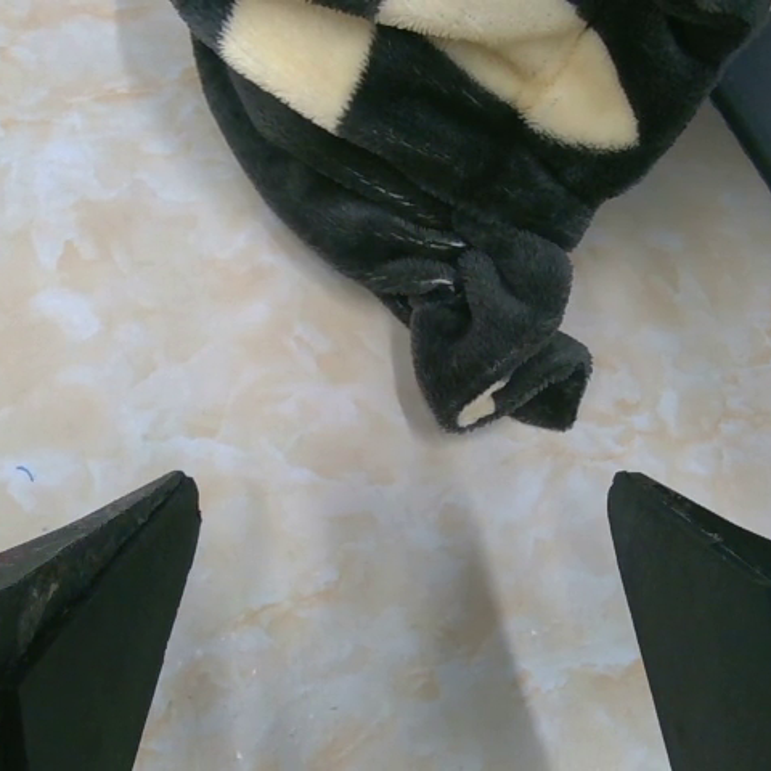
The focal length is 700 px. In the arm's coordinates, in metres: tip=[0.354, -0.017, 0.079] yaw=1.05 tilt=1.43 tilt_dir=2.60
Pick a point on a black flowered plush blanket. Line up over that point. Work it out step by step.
Black flowered plush blanket: pixel (442, 124)
Where the gripper would land: (382, 577)
Error right in the picture ~ 0.008 m
Error up in the picture ~ 0.105 m
Picture right, in the arm's axes = (cos(yaw), sin(yaw)) = (cos(1.05), sin(1.05)) = (0.498, 0.867)
Picture up, in the arm's axes = (-sin(yaw), cos(yaw)) = (-0.867, 0.498)
Move = error right * picture right + error up * picture up = 0.008 * (0.498, 0.867) + 0.105 * (-0.867, 0.498) = (-0.087, 0.059) m
Goal = tip + move = (0.354, -0.017) + (-0.087, 0.059) = (0.267, 0.042) m
Length of the move = sqrt((-0.087)**2 + 0.059**2) = 0.105 m
Already lined up (within 0.02 m)? 0.105 >= 0.02, so no
